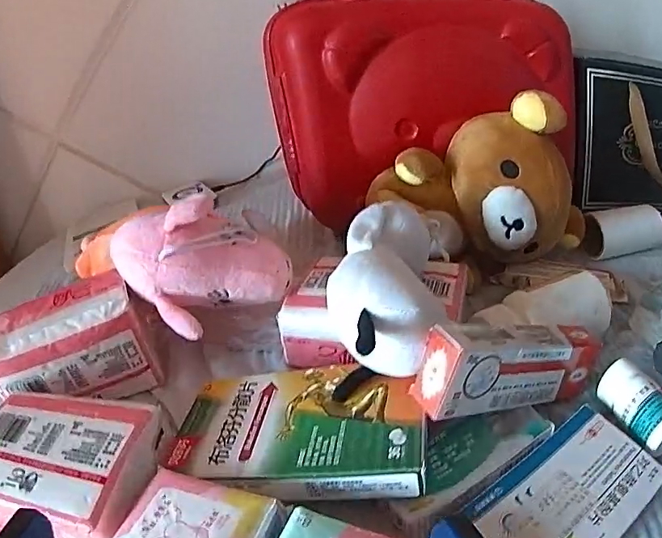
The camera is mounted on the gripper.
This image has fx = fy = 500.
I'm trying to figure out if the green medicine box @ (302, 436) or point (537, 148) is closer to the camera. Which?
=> The green medicine box @ (302, 436).
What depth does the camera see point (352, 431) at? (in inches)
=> 9.3 in.
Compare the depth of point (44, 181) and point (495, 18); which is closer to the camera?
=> Point (495, 18).
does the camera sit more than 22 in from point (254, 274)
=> Nope.
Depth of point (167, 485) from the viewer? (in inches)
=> 8.3 in.
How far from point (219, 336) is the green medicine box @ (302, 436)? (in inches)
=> 5.6 in.
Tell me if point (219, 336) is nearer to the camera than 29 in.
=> Yep.
